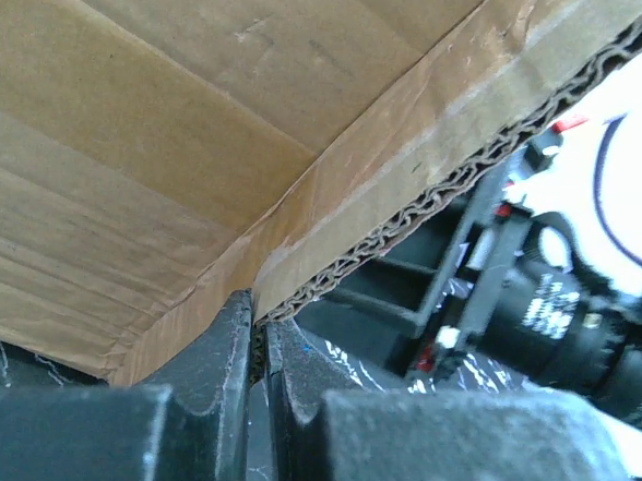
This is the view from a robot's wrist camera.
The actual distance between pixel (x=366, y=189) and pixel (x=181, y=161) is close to 7cm.
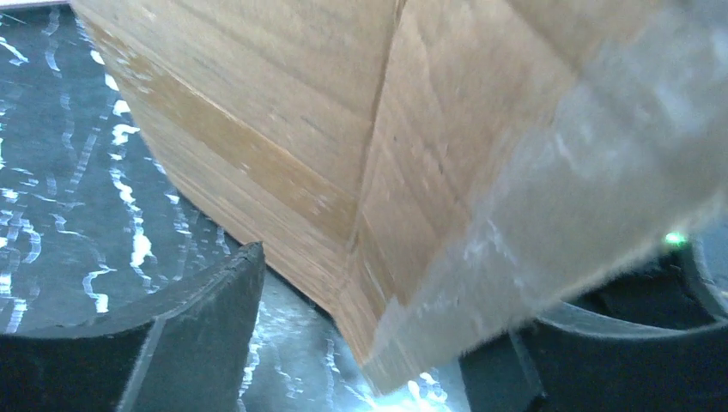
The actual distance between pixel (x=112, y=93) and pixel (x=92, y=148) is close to 7cm.
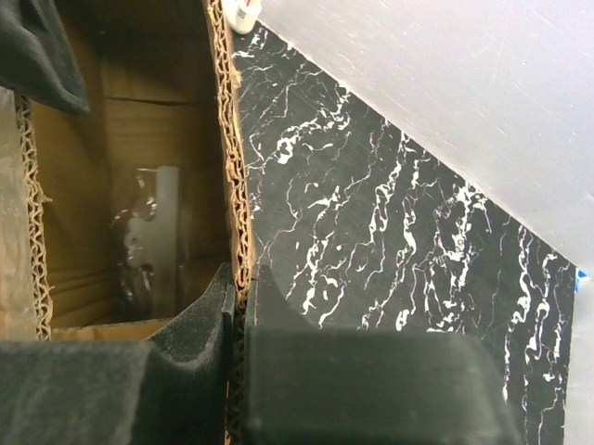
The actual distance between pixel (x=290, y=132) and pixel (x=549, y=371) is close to 51cm.
